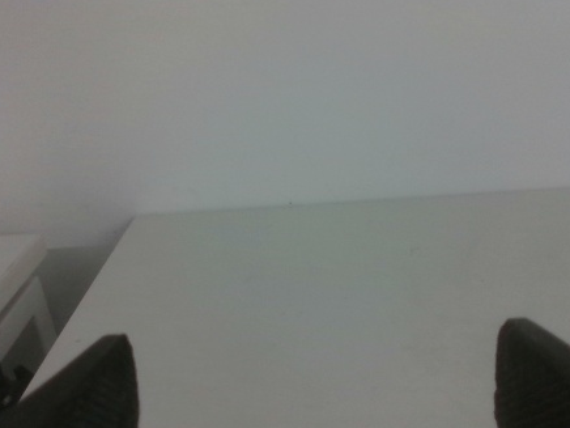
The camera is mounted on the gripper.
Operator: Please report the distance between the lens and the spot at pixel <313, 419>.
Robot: That's 35.5cm.
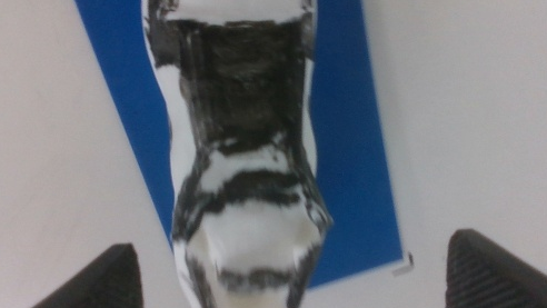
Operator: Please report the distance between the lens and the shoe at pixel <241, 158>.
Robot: That's 14.5cm.
